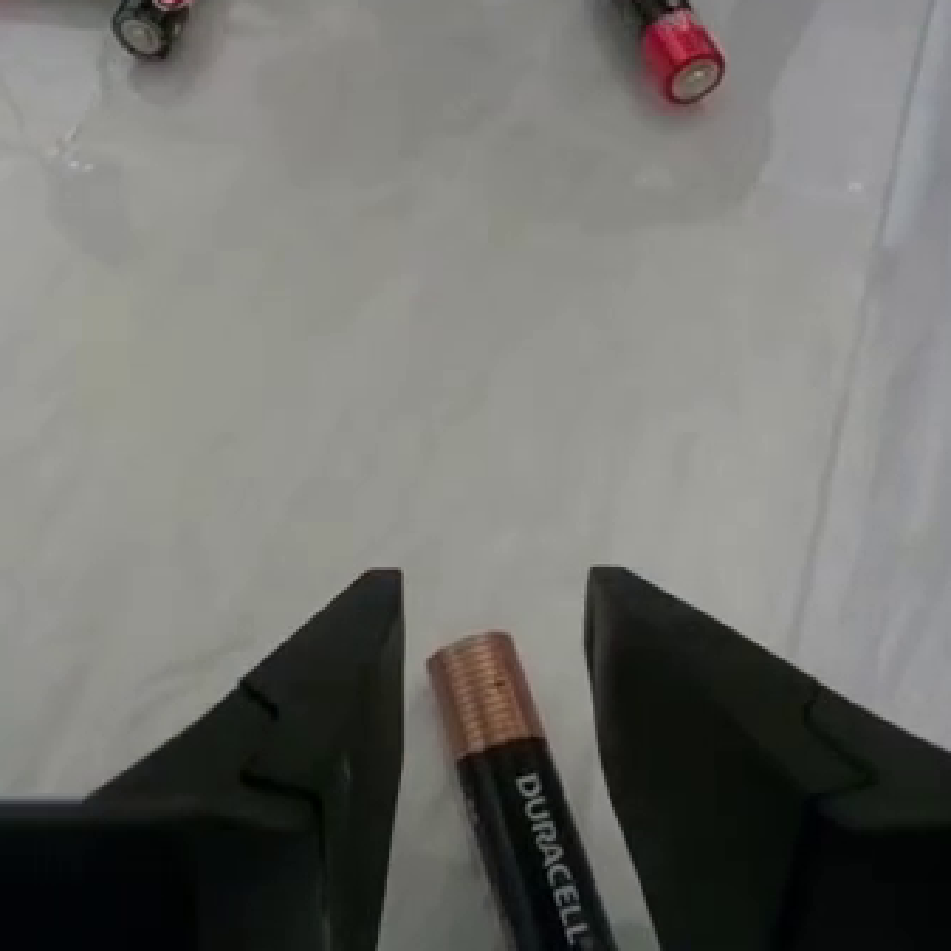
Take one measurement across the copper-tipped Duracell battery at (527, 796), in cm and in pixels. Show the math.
Real size: about 1.3 cm
Endpoints: (469, 817), (560, 786)
Size in the image = sqrt((560 - 469)^2 + (817 - 786)^2) = 96 px
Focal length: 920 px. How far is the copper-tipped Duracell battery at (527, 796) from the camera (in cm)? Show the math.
Distance = focal length * real size / size in the image = 920 * 1.3 / 96 = 12.5 cm
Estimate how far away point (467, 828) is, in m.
0.136
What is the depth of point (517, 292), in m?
0.182
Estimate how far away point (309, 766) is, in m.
0.062
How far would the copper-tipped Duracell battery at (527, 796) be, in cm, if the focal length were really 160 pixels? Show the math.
Distance = focal length * real size / size in the image = 160 * 1.3 / 96 = 2.2 cm
